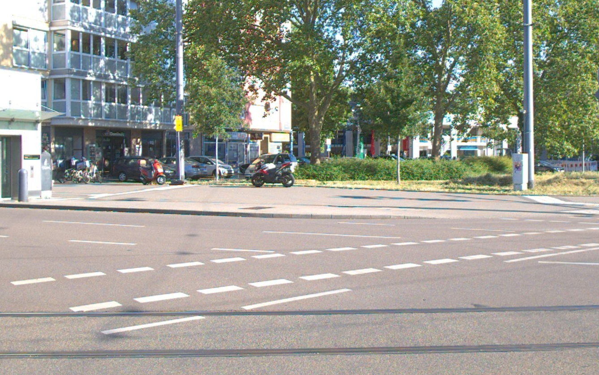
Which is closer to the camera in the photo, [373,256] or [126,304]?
[126,304]

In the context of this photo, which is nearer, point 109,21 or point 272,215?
point 272,215

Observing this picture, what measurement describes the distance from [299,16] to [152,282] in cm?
3493

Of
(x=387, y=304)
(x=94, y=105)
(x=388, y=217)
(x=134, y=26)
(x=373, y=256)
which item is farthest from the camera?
(x=94, y=105)

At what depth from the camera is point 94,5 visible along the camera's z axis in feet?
149

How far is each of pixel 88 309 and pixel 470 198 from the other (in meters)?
18.3

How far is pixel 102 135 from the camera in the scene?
4721 centimetres

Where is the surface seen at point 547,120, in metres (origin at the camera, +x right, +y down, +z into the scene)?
(17.43, -4.50, 50.19)

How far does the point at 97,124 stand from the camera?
147 feet

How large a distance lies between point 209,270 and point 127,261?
150 cm

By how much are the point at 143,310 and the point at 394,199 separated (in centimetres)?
1725

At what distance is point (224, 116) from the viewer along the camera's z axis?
111 feet

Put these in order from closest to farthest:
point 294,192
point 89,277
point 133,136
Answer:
point 89,277, point 294,192, point 133,136

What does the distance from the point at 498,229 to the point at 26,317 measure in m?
9.66

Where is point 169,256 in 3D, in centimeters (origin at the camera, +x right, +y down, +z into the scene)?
(-190, 97, 1069)

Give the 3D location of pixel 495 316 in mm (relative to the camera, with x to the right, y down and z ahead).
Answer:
(1822, 1147, 6725)

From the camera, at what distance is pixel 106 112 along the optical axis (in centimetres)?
4562

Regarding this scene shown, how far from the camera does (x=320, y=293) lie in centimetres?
794

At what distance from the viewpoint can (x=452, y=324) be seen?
6.45m

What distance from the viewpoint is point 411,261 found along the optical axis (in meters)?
9.94

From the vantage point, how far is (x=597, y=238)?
12.4 meters

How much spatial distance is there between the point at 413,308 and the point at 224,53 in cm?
3584

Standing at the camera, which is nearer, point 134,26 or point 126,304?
point 126,304
